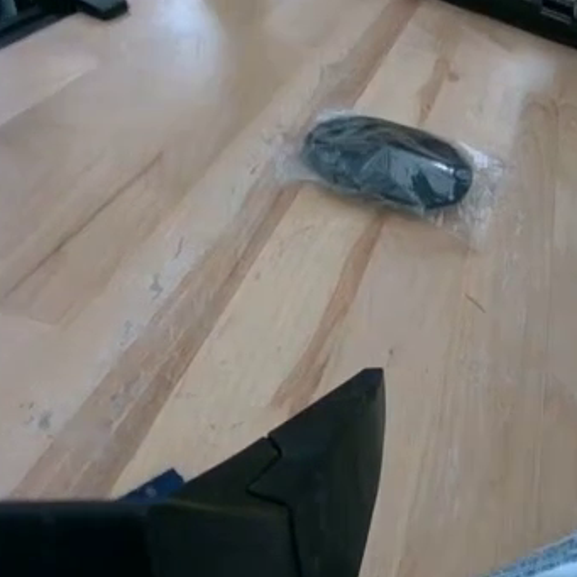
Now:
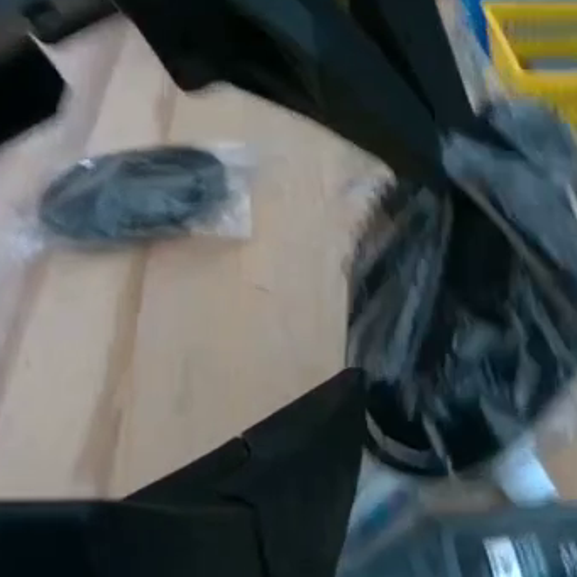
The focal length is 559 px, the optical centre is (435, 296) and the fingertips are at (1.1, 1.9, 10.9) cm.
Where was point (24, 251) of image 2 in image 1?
[282, 173]
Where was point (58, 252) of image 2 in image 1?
[309, 186]
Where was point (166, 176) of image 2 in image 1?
[427, 161]
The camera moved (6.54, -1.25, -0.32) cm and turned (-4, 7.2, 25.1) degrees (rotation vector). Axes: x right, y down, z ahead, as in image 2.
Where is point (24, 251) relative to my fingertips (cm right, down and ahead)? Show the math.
In image 1: (282, 173)
Lens distortion: small
Corrected for the turn = (282, 173) rotated by (4, -7.2, -25.1) degrees = (153, 223)
Parallax in x = 153 - 24 = 129 px
Pixels from centre = 153 - 435 = -282 px
Depth = (focal length * move right - pixels from centre * move ahead) / parallax = (559 * 6.54 - (-282) * (-0.32)) / 129 = (3655.86 - 90.24) / 129 = 3565.62 / 129 = 27.6 cm
Right of the camera ≈ -20.6 cm
Down from the camera ≈ -2.3 cm
Offset = (right, down, depth) - fingertips = (-20.6, -2.3, 27.6) - (1.1, 1.9, 10.9) = (-21.7, -4.2, 16.7) cm
Would the fingertips close on that exact spot? no
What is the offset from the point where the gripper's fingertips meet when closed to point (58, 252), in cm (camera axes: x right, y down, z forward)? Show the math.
In image 1: (309, 186)
Lens distortion: small
Corrected for the turn = (309, 186) rotated by (4, -7.2, -25.1) degrees = (187, 224)
Parallax in x = 187 - 58 = 129 px
Pixels from centre = 187 - 435 = -248 px
Depth = (focal length * move right - pixels from centre * move ahead) / parallax = (559 * 6.54 - (-248) * (-0.32)) / 129 = (3655.86 - 79.36) / 129 = 3576.5 / 129 = 27.7 cm
Right of the camera ≈ -18.9 cm
Down from the camera ≈ -2.2 cm
Offset = (right, down, depth) - fingertips = (-18.9, -2.2, 27.7) - (1.1, 1.9, 10.9) = (-20.0, -4.1, 16.8) cm
Would the fingertips close on that exact spot? no
